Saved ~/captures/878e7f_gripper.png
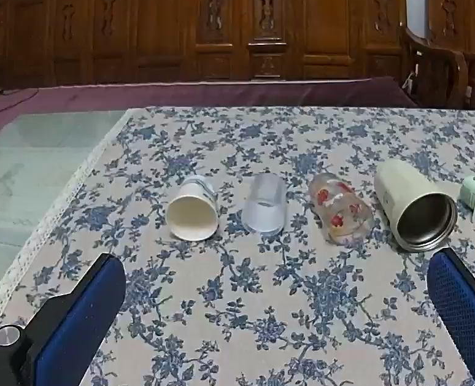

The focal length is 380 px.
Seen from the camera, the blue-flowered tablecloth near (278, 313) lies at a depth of 0.404 metres.
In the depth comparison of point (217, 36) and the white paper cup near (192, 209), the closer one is the white paper cup near (192, 209).
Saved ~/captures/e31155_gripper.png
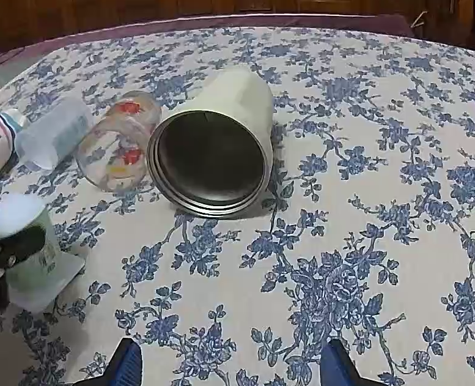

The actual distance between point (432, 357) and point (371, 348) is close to 0.039 metres.
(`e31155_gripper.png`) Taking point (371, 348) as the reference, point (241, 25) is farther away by 0.919 metres.
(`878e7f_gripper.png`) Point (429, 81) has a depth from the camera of 1.118 metres.
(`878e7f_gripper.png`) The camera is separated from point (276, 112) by 0.890 metres.
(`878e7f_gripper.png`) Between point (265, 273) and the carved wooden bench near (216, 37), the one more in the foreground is point (265, 273).
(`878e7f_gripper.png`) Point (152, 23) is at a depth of 1.484 metres.
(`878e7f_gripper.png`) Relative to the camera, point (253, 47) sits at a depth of 1.471 metres.
